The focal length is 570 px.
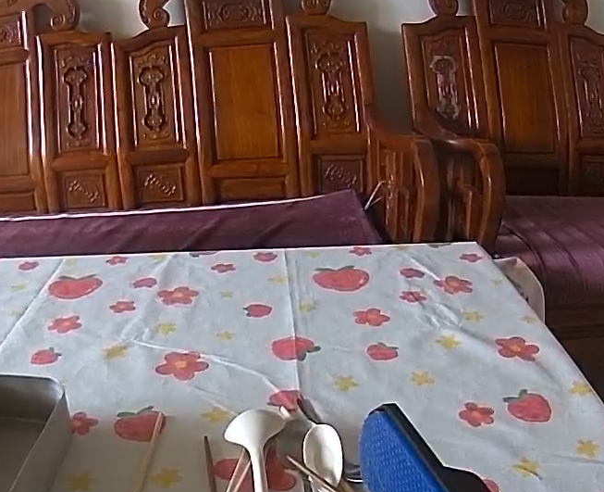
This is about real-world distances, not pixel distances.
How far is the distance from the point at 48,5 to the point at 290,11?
0.68 meters

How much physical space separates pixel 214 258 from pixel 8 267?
0.34 m

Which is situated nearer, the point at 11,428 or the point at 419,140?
the point at 11,428

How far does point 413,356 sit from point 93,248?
84.3 centimetres

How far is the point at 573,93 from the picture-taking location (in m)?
1.50

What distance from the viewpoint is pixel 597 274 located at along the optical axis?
1004 millimetres

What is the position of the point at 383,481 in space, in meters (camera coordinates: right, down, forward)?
(0.019, 0.047, 0.109)

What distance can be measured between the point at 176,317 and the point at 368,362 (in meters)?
0.25

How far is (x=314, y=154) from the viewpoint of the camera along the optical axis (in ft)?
4.92

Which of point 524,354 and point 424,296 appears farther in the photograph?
point 424,296

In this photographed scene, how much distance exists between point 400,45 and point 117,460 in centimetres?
138.7

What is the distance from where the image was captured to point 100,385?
1.808 ft

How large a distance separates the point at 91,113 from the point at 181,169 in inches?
11.78

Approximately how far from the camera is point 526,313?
70.0 cm

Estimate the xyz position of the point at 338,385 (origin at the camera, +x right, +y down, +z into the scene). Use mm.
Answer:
(41, 138, 564)

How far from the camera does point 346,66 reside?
1.48 m

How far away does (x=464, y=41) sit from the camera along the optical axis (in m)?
1.48

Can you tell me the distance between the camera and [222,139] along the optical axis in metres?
1.48

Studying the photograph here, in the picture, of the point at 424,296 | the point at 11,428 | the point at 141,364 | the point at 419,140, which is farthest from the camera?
the point at 419,140

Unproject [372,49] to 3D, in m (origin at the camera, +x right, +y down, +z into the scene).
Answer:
(0.219, -0.537, 1.532)

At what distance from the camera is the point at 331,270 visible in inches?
32.67

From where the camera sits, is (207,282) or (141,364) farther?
(207,282)

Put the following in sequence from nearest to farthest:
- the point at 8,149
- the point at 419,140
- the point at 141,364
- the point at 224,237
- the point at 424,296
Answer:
the point at 141,364 → the point at 424,296 → the point at 419,140 → the point at 224,237 → the point at 8,149
